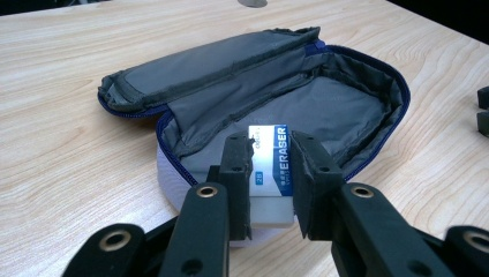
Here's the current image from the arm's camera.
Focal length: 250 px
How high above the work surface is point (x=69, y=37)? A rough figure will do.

about 0cm

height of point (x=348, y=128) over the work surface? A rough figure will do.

about 2cm

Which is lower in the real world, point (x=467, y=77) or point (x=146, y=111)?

point (x=467, y=77)

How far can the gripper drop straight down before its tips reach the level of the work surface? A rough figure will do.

about 8cm

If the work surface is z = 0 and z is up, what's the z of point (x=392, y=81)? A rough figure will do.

about 4cm

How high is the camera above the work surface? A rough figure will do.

about 17cm

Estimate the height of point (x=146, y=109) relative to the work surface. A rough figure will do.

about 4cm

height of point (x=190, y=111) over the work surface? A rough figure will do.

about 3cm

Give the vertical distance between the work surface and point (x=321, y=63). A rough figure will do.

about 2cm

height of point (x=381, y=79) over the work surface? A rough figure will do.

about 4cm

